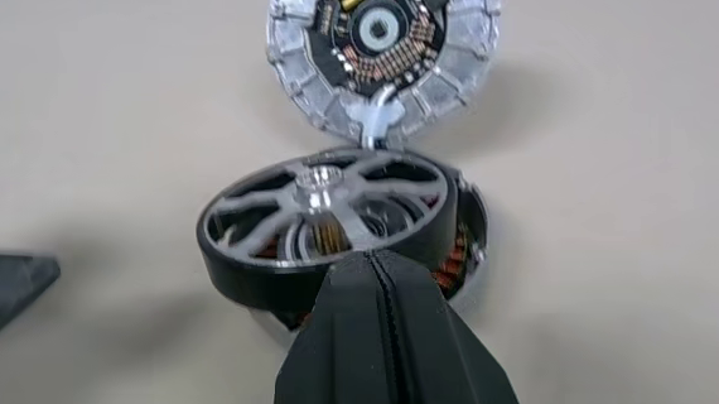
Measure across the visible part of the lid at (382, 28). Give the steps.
Actual span ~ 8.8 cm
Opposite edges: (268, 28), (497, 28)
Span in pixels = 497 - 268 = 229 px
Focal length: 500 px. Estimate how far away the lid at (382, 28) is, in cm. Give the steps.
Distance from the camera = focal length * actual span / span in pixels = 500 * 8.8 / 229 = 19.2 cm
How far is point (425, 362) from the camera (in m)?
0.06
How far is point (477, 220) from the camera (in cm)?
17.0
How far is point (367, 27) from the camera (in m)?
0.20
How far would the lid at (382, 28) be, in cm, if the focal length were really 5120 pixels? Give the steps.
Distance from the camera = focal length * actual span / span in pixels = 5120 * 8.8 / 229 = 196.8 cm
